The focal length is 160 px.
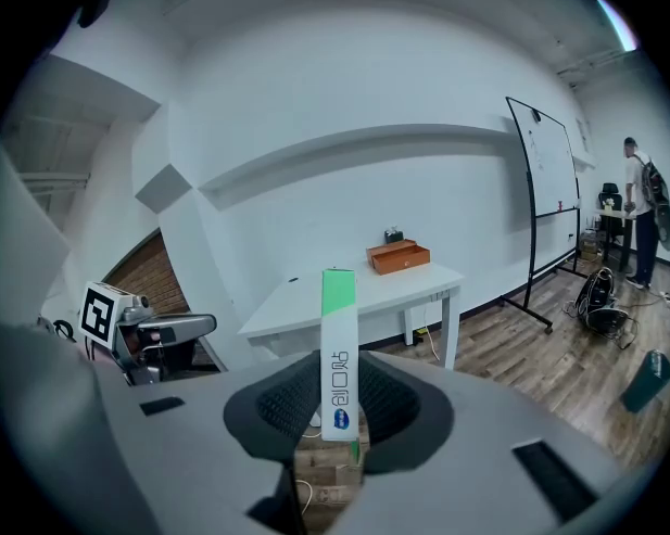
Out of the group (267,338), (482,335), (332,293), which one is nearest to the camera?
(332,293)

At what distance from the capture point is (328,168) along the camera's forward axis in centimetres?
111.9

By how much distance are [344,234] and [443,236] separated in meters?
0.875

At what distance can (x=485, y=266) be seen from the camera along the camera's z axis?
1.351 metres

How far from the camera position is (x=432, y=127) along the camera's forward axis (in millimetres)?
927

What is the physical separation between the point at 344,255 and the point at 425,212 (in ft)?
2.500

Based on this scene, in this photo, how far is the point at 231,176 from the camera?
39.92 inches

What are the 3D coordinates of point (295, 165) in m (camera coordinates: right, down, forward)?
(-0.295, -0.768, 1.104)

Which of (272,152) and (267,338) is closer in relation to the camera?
(267,338)

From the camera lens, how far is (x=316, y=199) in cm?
117.2

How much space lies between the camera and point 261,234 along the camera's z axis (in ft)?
4.015

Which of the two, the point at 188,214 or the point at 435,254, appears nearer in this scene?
the point at 188,214

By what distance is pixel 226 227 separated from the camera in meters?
1.195

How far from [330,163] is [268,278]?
3.388ft

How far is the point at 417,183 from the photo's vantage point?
115.8cm

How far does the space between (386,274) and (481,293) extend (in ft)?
4.873

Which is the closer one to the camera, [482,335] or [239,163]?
[239,163]

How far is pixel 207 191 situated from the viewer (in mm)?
1048

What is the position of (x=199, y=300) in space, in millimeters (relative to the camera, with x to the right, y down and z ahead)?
(-1114, 265, 1113)

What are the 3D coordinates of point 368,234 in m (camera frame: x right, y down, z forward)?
(0.262, -0.255, 1.250)

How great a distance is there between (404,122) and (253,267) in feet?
5.219

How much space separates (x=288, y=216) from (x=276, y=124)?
2.165ft

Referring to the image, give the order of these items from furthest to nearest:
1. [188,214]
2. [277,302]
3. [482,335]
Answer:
1. [482,335]
2. [188,214]
3. [277,302]
